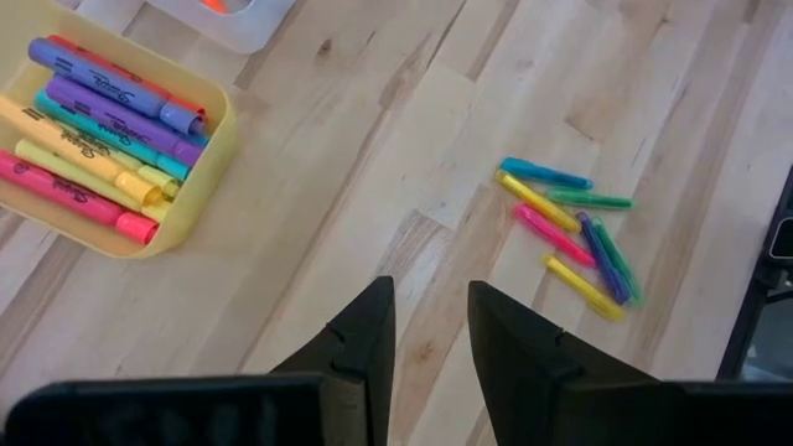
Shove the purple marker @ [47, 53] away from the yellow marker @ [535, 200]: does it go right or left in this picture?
left
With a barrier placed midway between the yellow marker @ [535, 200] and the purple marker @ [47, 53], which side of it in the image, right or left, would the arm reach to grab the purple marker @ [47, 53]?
left
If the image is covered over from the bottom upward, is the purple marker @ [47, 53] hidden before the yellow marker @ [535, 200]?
no
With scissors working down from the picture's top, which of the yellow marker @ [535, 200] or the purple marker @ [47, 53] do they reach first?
the purple marker
